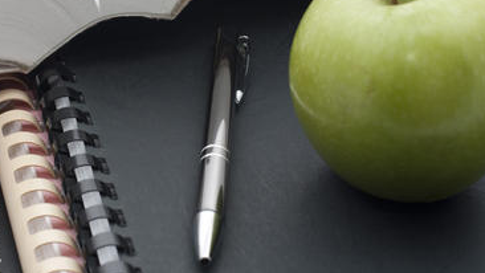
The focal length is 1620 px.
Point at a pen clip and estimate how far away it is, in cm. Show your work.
Location: (240, 68)
Endpoints: (236, 106), (243, 35)
Span in pixels = sqrt((243 - 236)^2 + (106 - 35)^2) = 71 px
Actual span ≈ 2.6 cm
Depth = focal length * actual span / span in pixels = 1620 * 2.6 / 71 = 59.3 cm
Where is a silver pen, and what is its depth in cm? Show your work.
Location: (219, 138)
Endpoints: (200, 263), (235, 37)
Span in pixels = sqrt((235 - 200)^2 + (263 - 37)^2) = 229 px
Actual span ≈ 7.7 cm
Depth = focal length * actual span / span in pixels = 1620 * 7.7 / 229 = 54.5 cm
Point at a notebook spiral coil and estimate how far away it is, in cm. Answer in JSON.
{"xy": [104, 235], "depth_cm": 51.2}
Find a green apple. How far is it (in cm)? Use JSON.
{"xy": [410, 76], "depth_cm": 48.7}
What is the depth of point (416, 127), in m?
0.493
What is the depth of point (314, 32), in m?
0.508
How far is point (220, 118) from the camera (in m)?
0.558
